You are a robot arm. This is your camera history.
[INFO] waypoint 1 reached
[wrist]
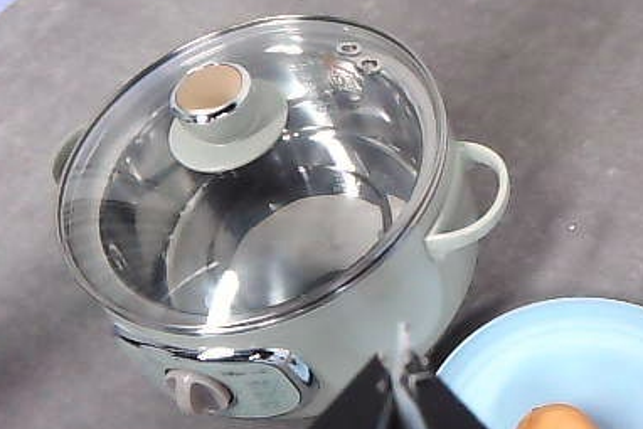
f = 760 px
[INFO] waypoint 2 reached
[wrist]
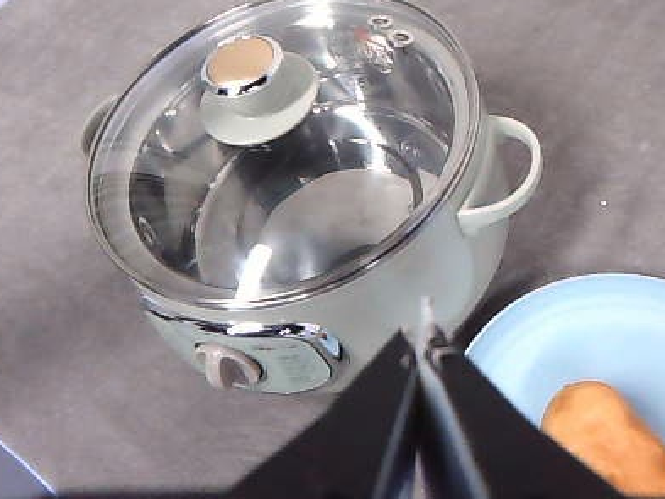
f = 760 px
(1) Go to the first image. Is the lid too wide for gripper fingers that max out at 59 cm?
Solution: No.
